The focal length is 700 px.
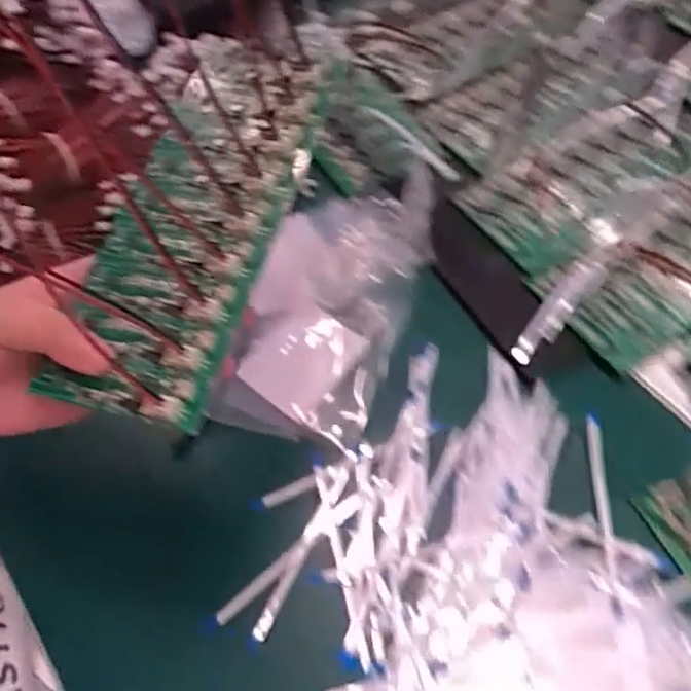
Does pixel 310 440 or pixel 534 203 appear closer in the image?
pixel 310 440

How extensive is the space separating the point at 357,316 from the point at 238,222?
0.477 feet

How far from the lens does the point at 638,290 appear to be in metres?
0.437

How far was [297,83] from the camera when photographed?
1.124 feet

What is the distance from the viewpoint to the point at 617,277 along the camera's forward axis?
436 millimetres

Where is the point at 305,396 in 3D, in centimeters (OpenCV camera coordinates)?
(-2.5, 3.2, 44.6)

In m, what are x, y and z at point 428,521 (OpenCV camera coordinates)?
(0.044, 0.095, 0.376)

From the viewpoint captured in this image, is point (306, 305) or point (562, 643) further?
point (306, 305)

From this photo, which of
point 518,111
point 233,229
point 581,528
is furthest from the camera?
point 518,111

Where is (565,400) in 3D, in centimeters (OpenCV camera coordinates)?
(13.0, 3.3, 41.6)

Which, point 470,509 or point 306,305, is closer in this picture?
point 470,509

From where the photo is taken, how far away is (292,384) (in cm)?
44.3

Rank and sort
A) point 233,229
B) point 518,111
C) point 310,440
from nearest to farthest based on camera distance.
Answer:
point 233,229, point 310,440, point 518,111

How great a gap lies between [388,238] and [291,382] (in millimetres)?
112

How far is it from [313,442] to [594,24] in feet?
1.355

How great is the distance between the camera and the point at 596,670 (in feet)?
1.067

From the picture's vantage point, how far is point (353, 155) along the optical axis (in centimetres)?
51.5

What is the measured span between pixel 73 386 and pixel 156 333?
0.040 metres

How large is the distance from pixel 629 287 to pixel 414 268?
13.4cm

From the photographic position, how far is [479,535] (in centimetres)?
37.0

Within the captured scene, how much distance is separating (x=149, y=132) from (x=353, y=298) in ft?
0.564

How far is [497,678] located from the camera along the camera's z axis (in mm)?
329

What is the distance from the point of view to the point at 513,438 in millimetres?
402
